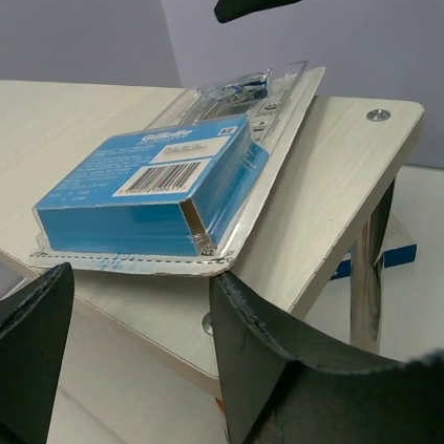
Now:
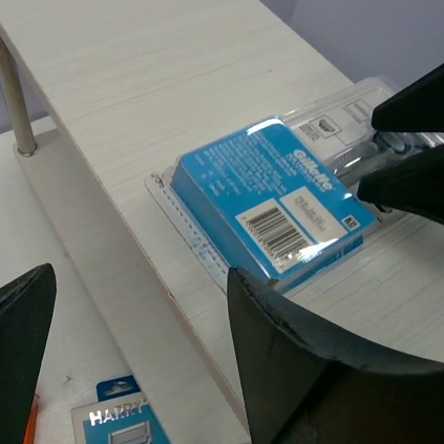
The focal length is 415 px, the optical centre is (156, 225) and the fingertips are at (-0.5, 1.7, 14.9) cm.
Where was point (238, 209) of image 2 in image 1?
[112, 191]
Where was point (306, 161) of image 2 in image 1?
[157, 135]
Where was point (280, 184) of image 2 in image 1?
[143, 157]
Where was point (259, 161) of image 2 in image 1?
[113, 161]
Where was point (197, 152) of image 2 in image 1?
[50, 192]
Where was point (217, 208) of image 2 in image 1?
[90, 204]
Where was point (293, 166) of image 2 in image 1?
[147, 144]
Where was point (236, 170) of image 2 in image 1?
[95, 177]
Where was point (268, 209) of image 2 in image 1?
[142, 173]
